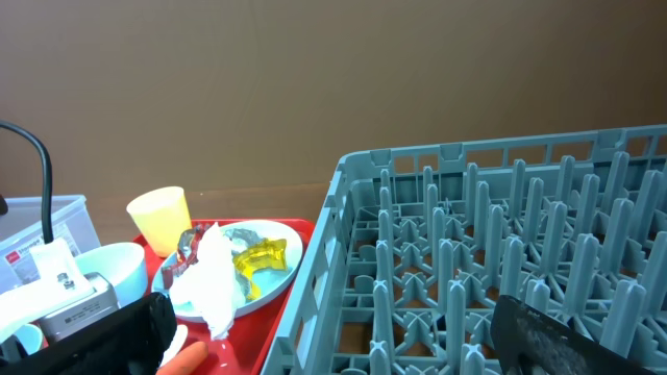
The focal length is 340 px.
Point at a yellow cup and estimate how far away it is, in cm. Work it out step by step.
Position in the image: (158, 211)
Edge pixels: (141, 233), (186, 204)
Size in pixels = √((186 − 141)² + (233 − 204)²) = 54 px
Physical size ≈ 6.9 cm
Depth = focal length × physical size ÷ size in pixels = 340 × 6.9 ÷ 54 = 43.4 cm
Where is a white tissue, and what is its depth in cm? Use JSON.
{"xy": [206, 286], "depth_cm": 34.1}
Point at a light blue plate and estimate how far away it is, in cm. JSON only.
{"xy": [272, 280], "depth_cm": 38.3}
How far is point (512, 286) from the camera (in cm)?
29.0
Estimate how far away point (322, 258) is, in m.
0.290
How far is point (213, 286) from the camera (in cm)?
33.7
